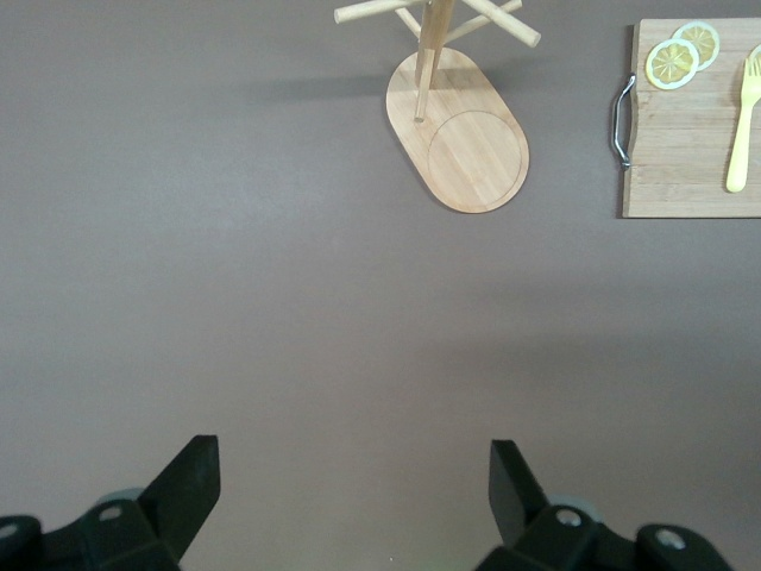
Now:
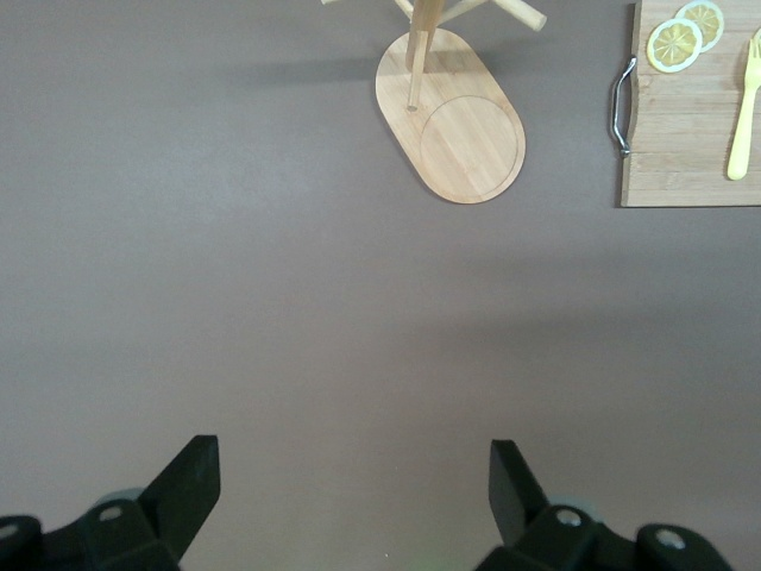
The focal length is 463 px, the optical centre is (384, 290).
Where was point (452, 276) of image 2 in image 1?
[458, 283]
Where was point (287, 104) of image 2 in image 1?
[302, 117]
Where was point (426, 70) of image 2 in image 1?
[433, 86]
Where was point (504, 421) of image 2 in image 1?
[508, 426]
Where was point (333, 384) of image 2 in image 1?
[341, 386]
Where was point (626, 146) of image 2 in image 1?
[626, 159]
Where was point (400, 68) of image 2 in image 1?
[409, 84]
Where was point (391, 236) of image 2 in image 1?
[399, 243]
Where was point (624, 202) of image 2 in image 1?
[626, 213]
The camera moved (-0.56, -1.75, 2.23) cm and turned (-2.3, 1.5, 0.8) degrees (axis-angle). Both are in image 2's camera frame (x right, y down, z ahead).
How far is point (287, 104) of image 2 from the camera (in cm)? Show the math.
In image 1: (302, 117)
Lens distortion: small
With the camera's turn undone = (302, 117) rotated by (2.3, -1.5, -0.8) degrees = (285, 96)
Disparity in y = 96 − 104 = -8 px, too small to triangulate
Depth ≈ 56.2 cm
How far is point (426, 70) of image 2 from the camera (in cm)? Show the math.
In image 1: (433, 86)
Lens distortion: small
With the camera's turn undone = (433, 86) rotated by (2.3, -1.5, -0.8) degrees = (419, 63)
Disparity in x = 419 − 426 = -7 px, too small to triangulate
Depth ≈ 54.9 cm
